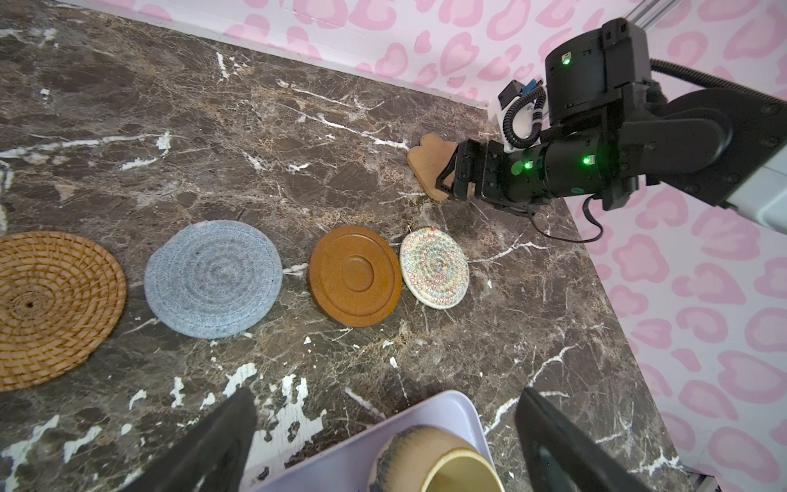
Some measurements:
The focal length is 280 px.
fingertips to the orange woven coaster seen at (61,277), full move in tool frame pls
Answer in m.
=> Go 0.243 metres left, 0.026 metres down and 0.118 metres forward.
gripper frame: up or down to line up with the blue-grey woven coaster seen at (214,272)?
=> Move the gripper down.
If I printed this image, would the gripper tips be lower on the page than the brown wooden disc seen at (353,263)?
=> Yes.
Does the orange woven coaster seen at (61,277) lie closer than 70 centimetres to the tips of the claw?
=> Yes.
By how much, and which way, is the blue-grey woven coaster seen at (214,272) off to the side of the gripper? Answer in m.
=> About 0.152 metres left.
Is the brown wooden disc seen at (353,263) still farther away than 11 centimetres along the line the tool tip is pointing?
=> Yes.
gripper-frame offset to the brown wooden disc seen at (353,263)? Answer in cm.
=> Measured from the fingertips in the end effector's frame, the brown wooden disc seen at (353,263) lies 3.0 centimetres left, 7.0 centimetres down and 21.1 centimetres forward.
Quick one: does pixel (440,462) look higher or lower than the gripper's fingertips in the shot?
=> In the shot, pixel (440,462) appears lower than the gripper's fingertips.
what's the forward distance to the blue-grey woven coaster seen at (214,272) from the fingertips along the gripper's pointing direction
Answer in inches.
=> Approximately 6.1 inches.
